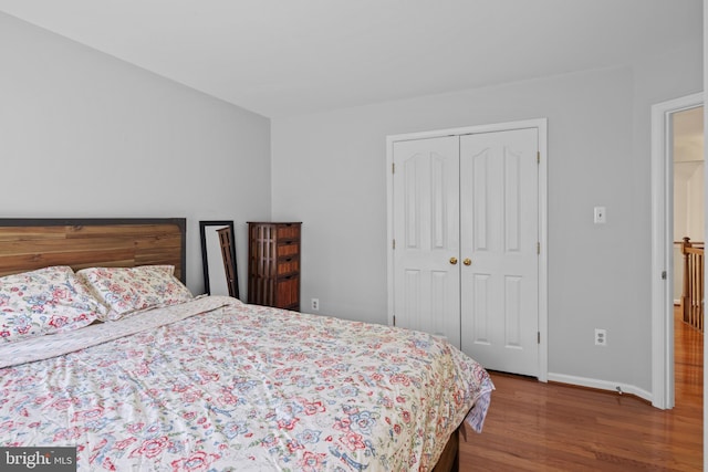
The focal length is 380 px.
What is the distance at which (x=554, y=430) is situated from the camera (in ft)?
7.55

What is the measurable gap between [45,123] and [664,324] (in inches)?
162

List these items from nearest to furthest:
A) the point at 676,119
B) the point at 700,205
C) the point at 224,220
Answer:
1. the point at 224,220
2. the point at 676,119
3. the point at 700,205

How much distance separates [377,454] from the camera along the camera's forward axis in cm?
103

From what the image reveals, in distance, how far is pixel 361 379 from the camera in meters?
1.38

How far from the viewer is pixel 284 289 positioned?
3.70 m

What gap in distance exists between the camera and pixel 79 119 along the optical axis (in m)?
2.42

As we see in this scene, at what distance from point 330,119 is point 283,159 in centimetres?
68

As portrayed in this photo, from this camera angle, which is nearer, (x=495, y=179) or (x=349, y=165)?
(x=495, y=179)

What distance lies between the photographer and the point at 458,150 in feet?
10.7

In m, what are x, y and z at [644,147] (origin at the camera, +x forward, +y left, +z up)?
(2.65, -2.02, 0.61)

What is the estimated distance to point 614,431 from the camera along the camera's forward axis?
2.28 meters

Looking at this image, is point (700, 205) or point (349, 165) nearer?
point (349, 165)

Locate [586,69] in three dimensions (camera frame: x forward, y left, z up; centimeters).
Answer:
(281, -172, 123)

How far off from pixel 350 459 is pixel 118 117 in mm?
2719

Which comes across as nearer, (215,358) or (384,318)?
(215,358)

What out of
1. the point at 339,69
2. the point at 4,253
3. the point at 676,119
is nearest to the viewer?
the point at 4,253

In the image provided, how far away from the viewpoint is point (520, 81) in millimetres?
3041

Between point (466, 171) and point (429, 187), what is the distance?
339 millimetres

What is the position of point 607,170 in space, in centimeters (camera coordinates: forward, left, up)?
(281, -187, 48)

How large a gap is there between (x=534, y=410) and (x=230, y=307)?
2159mm

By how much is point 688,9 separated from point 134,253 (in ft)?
11.9

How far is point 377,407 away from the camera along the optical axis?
119 cm
